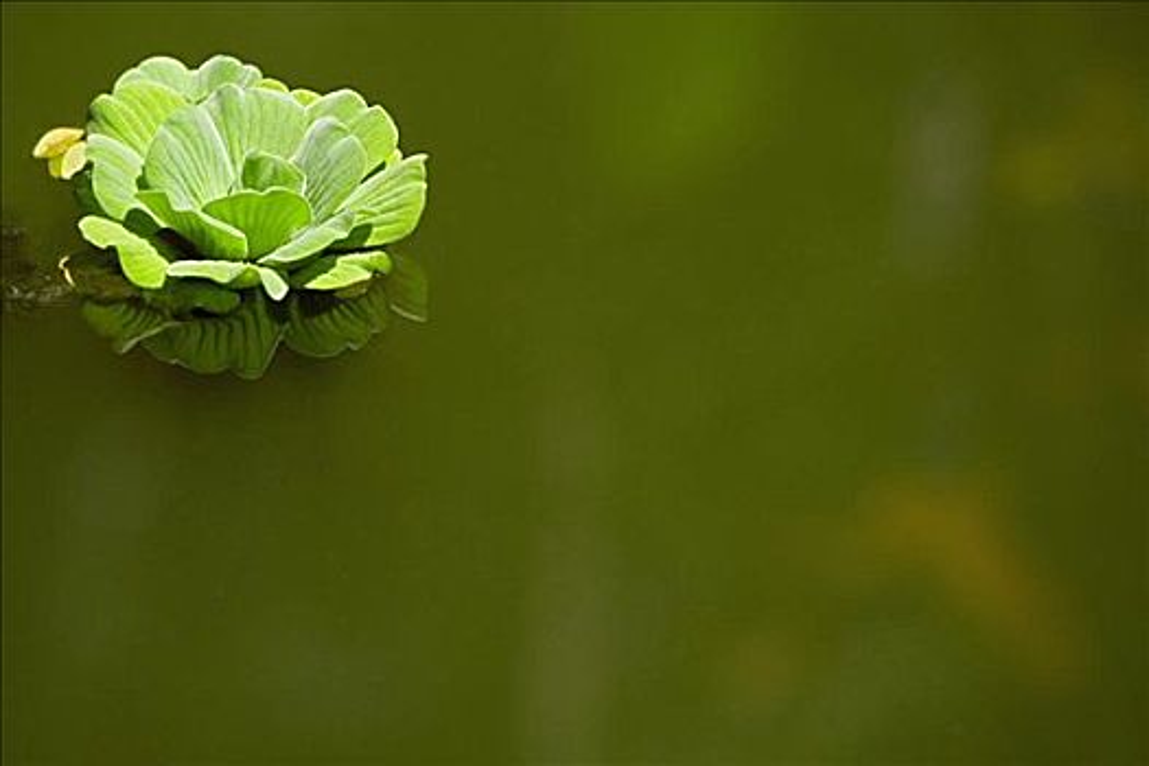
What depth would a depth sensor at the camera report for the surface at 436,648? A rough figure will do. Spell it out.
one hundred three centimetres

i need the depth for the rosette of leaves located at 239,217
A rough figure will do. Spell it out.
one hundred four centimetres

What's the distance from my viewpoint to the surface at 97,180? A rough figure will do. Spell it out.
one hundred four centimetres

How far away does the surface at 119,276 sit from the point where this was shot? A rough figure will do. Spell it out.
one hundred seven centimetres

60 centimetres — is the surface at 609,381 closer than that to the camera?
no

